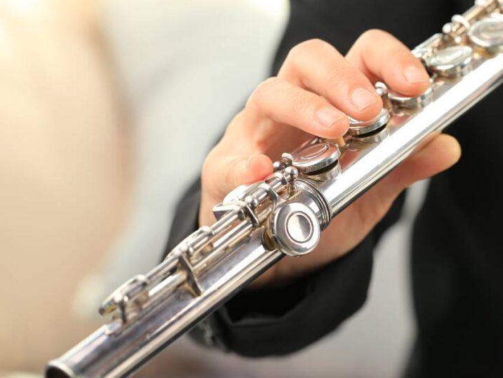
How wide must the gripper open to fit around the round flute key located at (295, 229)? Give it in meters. 0.017 m
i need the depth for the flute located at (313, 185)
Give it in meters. 0.383 m
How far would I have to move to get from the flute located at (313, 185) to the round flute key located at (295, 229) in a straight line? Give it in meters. 0.025 m
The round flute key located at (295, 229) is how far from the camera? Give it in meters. 0.364 m
